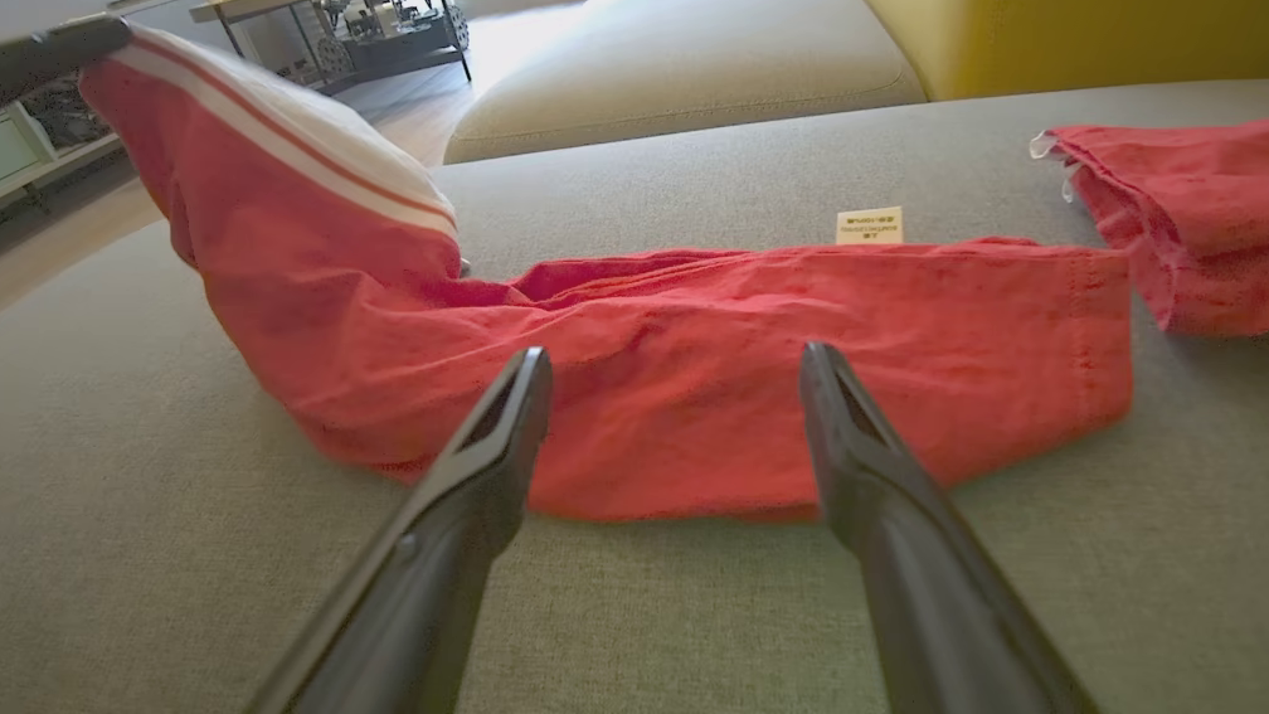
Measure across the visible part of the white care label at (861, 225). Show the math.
Actual size ≈ 2.6 cm
Endpoints: (837, 225), (902, 225)
Apparent size = 902 - 837 = 65 px
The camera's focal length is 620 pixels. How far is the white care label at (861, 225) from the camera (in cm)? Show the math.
Depth = focal length * actual size / apparent size = 620 * 2.6 / 65 = 24.8 cm
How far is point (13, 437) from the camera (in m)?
0.297
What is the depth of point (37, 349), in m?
0.369
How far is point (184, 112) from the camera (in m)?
0.228
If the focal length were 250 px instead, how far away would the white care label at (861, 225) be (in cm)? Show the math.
Depth = focal length * actual size / apparent size = 250 * 2.6 / 65 = 10.0 cm
